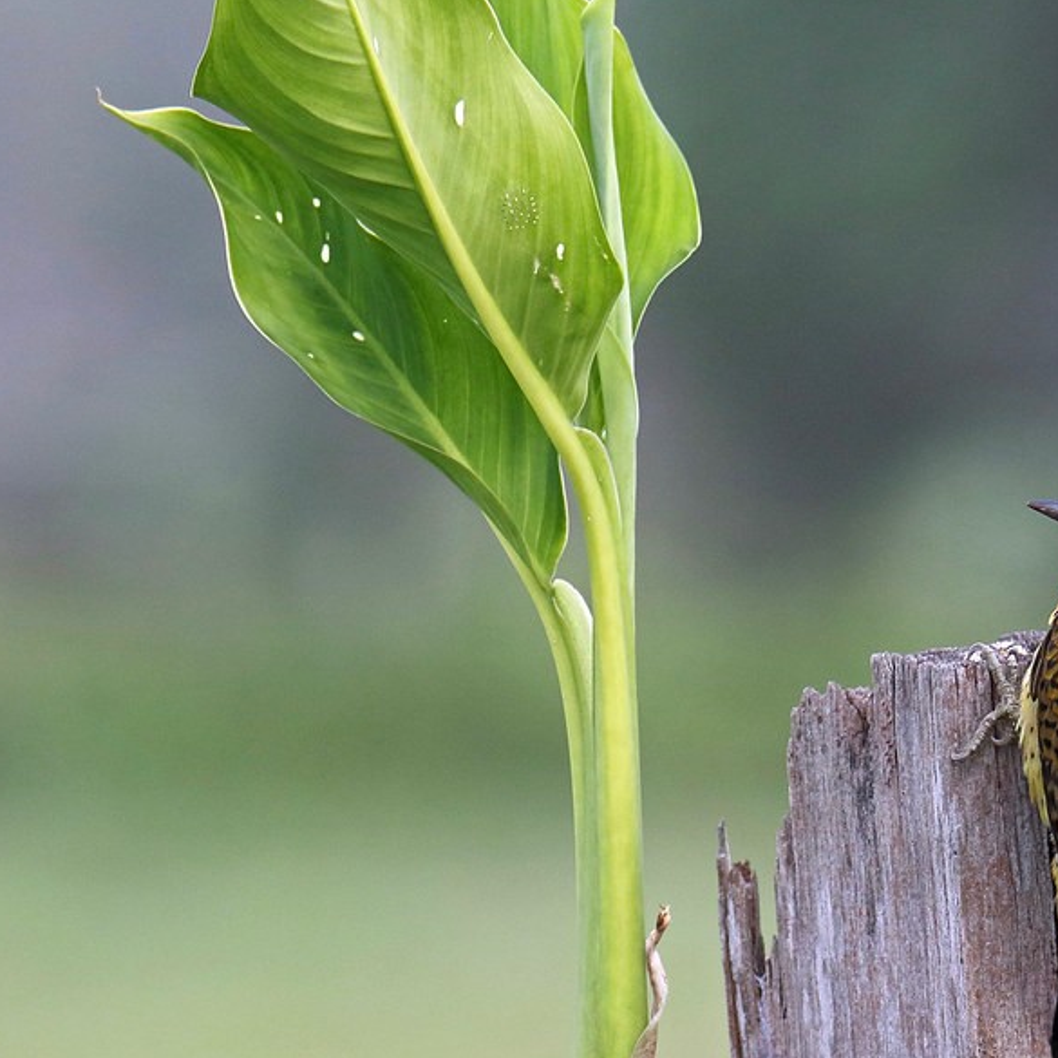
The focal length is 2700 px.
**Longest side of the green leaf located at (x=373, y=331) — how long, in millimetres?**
178 mm

